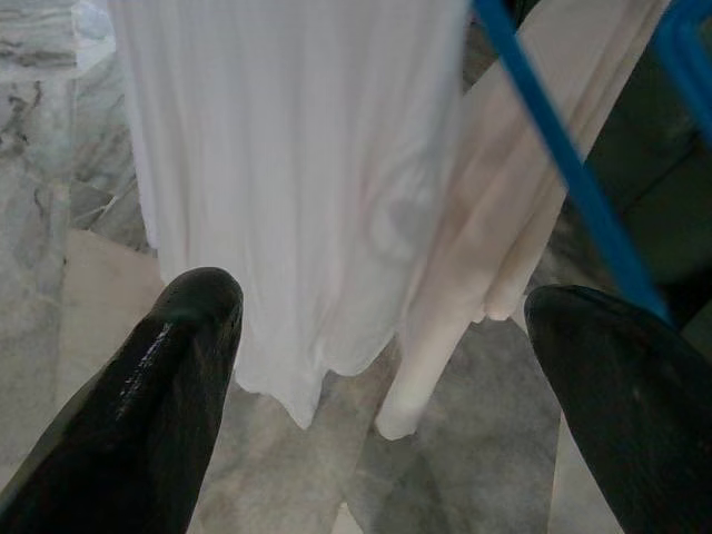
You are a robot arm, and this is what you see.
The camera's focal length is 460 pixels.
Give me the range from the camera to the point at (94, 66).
107.2 cm
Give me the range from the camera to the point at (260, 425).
69.0 cm
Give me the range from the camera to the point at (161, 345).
6.6 cm
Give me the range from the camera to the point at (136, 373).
6.1 cm
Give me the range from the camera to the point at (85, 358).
71.2 cm
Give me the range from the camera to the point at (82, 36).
112.5 cm
